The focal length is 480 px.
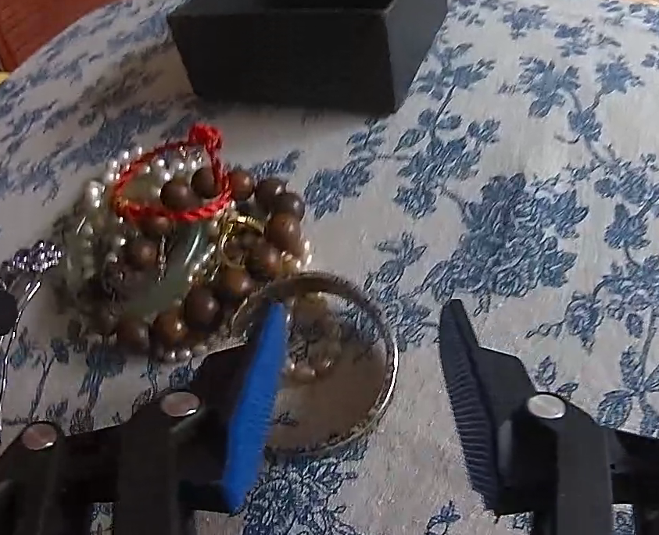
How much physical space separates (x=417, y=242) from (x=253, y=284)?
62mm

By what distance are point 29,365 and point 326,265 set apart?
5.21 inches

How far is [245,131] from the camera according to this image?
24.0 cm

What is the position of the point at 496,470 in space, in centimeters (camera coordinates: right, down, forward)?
(2.6, 3.4, 7.0)

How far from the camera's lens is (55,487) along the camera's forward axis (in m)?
0.06

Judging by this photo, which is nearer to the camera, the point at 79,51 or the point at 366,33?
the point at 366,33

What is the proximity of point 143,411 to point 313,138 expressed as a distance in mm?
174

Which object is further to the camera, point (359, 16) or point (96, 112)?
point (96, 112)

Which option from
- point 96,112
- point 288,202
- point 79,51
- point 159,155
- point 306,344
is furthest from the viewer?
point 79,51

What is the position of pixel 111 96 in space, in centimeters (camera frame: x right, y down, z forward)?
(-15.5, -11.4, 29.7)

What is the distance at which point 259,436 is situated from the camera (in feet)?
0.28

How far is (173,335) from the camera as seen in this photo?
15.9 centimetres

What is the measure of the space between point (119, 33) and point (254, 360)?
40.8 centimetres

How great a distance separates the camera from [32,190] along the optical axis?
9.66 inches

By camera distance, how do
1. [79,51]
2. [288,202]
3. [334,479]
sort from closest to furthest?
[334,479] → [288,202] → [79,51]

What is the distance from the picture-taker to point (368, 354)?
0.503ft

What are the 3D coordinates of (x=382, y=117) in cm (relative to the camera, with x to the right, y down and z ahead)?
(2.6, -7.3, 22.7)

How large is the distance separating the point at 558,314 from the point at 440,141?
10.0 centimetres

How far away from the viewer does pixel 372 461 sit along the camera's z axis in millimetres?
132

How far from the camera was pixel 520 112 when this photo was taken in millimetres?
213

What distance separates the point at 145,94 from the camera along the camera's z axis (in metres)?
0.29

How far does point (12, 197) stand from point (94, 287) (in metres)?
0.14

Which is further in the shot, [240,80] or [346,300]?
[240,80]
